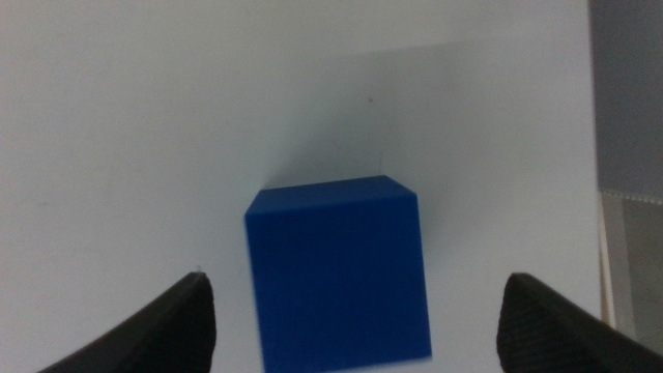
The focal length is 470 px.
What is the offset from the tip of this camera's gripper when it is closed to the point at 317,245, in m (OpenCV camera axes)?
(-0.009, -0.017, 0.004)

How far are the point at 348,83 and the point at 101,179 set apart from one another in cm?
9.6

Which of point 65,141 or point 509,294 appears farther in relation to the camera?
point 65,141

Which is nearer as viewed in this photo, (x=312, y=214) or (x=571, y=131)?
(x=312, y=214)

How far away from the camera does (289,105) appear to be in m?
0.172

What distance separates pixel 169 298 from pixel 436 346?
12.3 cm

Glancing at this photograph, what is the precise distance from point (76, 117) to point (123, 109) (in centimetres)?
1.7

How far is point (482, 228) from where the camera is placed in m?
0.183

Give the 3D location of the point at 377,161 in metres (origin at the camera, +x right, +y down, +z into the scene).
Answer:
(0.020, -0.011, 0.177)

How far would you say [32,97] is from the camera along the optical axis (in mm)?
165

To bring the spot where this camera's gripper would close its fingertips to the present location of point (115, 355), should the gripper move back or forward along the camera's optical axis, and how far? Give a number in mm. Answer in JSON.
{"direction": "back", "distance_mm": 39}

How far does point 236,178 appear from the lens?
0.173 meters

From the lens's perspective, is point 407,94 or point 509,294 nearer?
point 509,294

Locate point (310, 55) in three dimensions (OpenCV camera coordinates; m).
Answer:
(-0.005, -0.049, 0.171)

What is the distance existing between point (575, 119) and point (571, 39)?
30 millimetres

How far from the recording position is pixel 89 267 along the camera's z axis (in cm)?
17.3

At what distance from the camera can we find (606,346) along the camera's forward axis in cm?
8.2

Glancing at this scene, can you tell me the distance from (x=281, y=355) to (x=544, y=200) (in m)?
0.121

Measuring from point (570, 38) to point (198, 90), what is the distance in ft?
0.459

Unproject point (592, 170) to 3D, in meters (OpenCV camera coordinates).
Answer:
(0.104, -0.007, 0.183)

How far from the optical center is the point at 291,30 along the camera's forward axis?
16.9cm

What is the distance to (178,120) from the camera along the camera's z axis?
0.555 feet

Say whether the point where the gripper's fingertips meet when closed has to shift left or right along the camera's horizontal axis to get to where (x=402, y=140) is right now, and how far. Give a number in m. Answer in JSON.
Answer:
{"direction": "right", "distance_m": 0.022}

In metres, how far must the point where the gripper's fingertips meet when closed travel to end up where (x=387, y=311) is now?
0.012

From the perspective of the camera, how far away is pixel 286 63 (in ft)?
0.559
